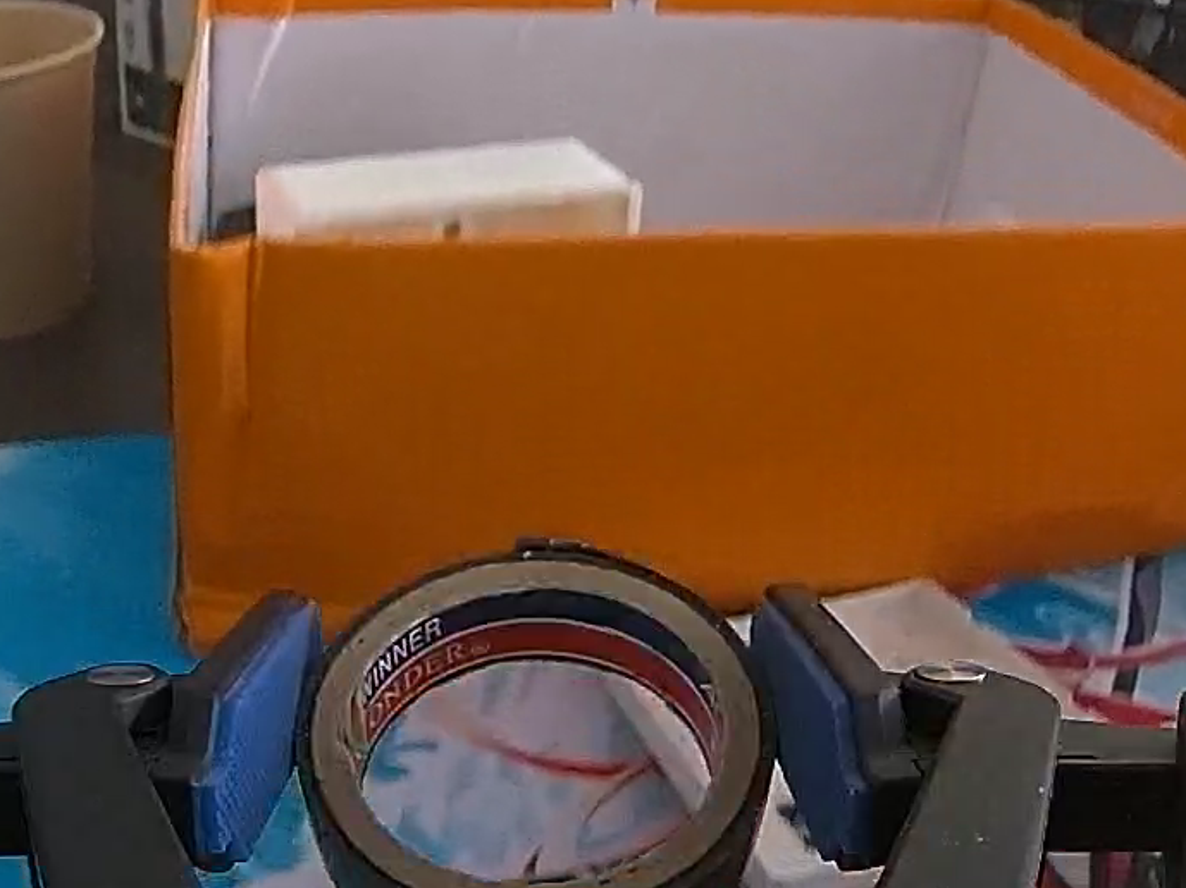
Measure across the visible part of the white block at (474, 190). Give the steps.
Real size ~ 8.9 cm
Edges: (256, 196), (641, 186)
Apparent size = sqrt((641 - 256)**2 + (196 - 186)**2) = 385 px
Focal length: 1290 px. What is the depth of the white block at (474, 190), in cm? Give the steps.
Depth = focal length * real size / apparent size = 1290 * 8.9 / 385 = 29.8 cm
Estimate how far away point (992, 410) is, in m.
0.28
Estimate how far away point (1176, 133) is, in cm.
35.5
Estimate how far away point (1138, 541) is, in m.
0.32
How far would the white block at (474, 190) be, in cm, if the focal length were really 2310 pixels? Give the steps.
Depth = focal length * real size / apparent size = 2310 * 8.9 / 385 = 53.4 cm
